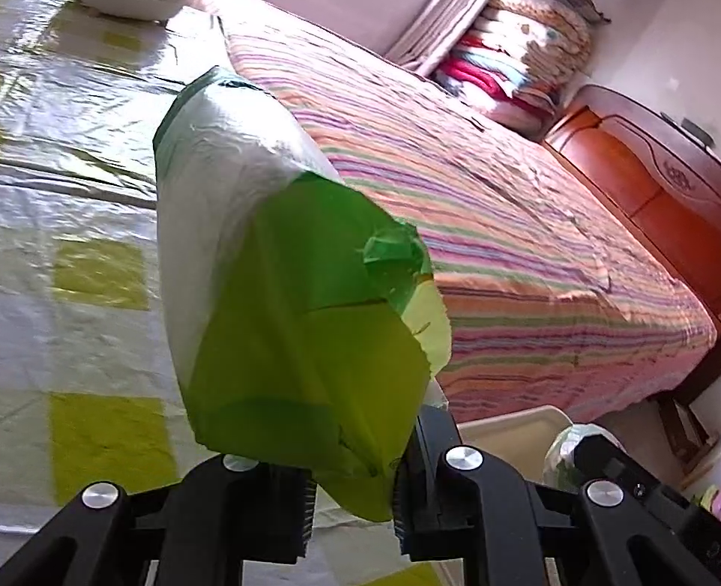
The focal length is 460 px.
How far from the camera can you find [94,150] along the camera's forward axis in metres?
0.30

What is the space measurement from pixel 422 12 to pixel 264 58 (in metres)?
2.43

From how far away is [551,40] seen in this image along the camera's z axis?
222.6cm

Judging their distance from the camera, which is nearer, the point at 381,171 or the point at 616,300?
the point at 381,171

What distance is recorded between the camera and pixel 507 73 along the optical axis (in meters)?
2.34

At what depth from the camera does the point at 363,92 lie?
2.908 feet

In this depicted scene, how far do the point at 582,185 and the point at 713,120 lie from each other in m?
0.85

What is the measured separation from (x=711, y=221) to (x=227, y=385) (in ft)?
7.80

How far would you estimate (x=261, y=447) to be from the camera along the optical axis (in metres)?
0.07

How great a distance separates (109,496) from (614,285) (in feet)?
3.42

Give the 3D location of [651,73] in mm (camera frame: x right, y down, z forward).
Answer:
(1678, -1210, 2016)

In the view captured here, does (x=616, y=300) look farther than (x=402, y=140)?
Yes

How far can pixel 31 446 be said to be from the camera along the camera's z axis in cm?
14.5

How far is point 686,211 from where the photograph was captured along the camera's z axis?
1802mm

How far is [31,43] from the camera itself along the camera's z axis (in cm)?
35.7

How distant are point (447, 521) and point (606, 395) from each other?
1.16 metres

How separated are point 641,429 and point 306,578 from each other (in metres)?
1.86

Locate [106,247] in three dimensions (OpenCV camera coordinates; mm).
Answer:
(-153, -25, 248)

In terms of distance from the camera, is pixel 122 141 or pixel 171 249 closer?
pixel 171 249

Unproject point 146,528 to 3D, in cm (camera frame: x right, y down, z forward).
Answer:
(-3.5, 4.0, 6.4)

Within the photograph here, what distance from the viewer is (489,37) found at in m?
2.47

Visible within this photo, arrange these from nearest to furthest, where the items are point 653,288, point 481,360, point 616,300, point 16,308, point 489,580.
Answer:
point 489,580
point 16,308
point 481,360
point 616,300
point 653,288

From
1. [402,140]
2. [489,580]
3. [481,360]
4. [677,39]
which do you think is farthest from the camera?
[677,39]
